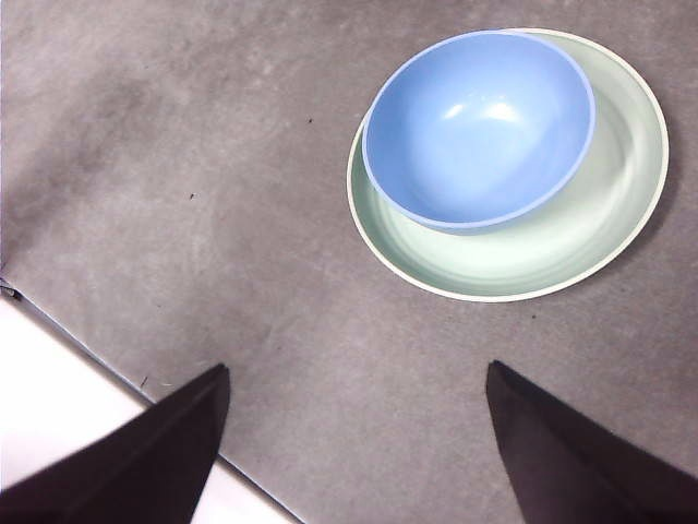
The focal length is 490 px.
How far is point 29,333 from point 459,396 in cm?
37.2

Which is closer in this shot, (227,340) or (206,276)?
(227,340)

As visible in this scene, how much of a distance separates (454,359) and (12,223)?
0.46 meters

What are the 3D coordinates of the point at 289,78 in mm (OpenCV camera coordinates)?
(-60, -162, 436)

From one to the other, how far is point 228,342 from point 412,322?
0.14m

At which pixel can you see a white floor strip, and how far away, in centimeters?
(65, 394), 39.5 centimeters

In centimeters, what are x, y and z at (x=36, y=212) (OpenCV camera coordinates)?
(-31.6, -4.7, 48.6)

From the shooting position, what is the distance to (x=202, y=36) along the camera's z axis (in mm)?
496

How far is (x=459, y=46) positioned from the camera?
0.33 metres

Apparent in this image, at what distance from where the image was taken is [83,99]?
52.4 centimetres

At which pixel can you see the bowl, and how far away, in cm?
(480, 124), 36.0 cm

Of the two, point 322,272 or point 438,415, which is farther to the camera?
point 322,272

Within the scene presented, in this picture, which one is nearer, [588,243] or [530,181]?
[588,243]

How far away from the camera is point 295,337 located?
0.35 metres

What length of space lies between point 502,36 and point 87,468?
1.052 feet

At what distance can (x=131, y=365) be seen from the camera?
386 millimetres

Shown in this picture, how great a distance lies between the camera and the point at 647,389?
0.27m

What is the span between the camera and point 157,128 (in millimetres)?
470

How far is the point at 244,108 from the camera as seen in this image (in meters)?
0.44
